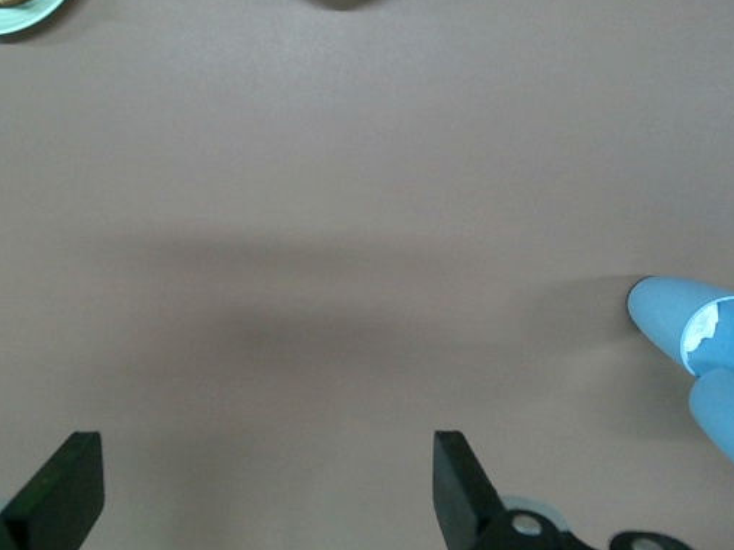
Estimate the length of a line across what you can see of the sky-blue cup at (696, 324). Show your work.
Actual span ≈ 8.1 cm
Edges: (696, 282), (696, 375)
Apparent span = 375 - 282 = 93 px
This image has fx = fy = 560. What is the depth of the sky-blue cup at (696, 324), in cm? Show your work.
Distance = focal length * actual span / apparent span = 560 * 8.1 / 93 = 48.8 cm
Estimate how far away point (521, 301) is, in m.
0.562
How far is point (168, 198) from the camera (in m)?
0.541
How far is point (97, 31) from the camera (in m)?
0.510
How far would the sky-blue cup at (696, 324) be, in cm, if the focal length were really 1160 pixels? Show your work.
Distance = focal length * actual span / apparent span = 1160 * 8.1 / 93 = 101.0 cm
